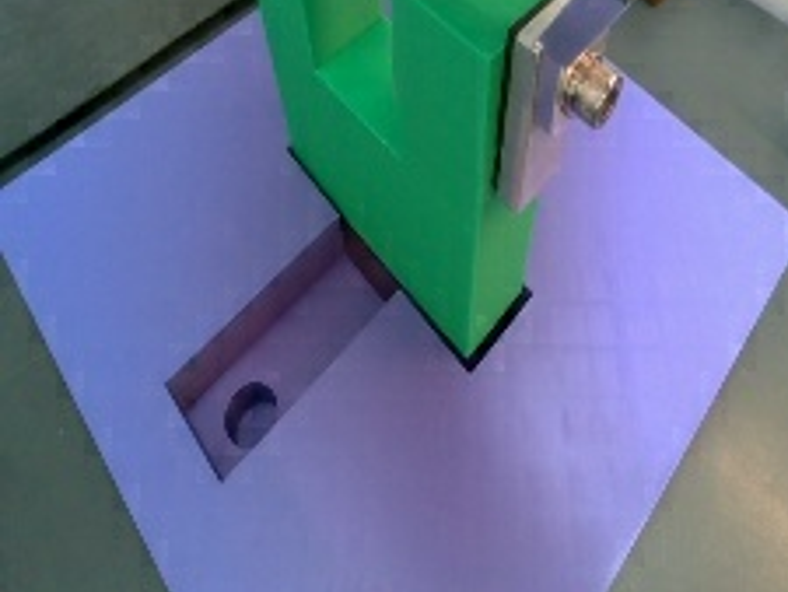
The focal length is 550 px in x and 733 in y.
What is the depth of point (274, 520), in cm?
16.3
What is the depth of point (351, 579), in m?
0.157
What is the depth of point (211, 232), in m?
0.205
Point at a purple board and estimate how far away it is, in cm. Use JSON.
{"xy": [411, 513], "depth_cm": 16.6}
